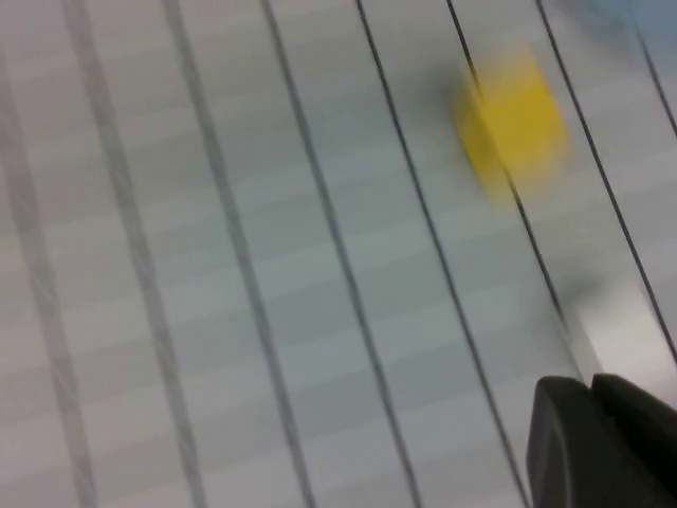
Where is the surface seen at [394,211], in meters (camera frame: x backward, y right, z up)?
(-0.368, 0.031, 0.028)

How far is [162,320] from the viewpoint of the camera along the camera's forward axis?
1.124ft

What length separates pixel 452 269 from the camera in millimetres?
362

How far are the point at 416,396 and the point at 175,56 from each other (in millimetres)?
238

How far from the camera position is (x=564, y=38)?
404 millimetres

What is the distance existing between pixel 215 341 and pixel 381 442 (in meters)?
0.102

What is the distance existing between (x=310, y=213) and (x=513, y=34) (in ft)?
0.566

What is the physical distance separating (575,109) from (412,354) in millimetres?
182

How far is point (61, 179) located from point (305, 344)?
162mm

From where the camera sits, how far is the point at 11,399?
1.073 ft

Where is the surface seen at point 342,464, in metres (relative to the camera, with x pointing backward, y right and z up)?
(-0.328, 0.001, -0.103)

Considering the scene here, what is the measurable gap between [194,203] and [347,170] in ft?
0.292

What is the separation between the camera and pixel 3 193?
0.353m

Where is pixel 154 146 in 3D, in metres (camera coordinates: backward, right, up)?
(-0.366, -0.105, 0.065)

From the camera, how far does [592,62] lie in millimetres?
401

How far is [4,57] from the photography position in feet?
1.211

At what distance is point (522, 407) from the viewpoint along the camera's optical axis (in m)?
0.343

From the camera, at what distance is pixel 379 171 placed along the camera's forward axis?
0.373 meters
